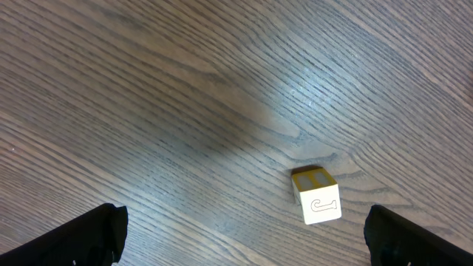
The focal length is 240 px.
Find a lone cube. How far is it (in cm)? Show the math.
Position in the image: (317, 196)
Opposite edges: (311, 166), (321, 222)
Size in the image = √((321 − 311)² + (222 − 166)²) = 57 px
Real size ≈ 4.6 cm
Depth = focal length × real size ÷ size in the image = 240 × 4.6 ÷ 57 = 19.4 cm
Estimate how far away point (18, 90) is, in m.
0.18
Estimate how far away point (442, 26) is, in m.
0.18
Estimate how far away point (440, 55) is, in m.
0.18
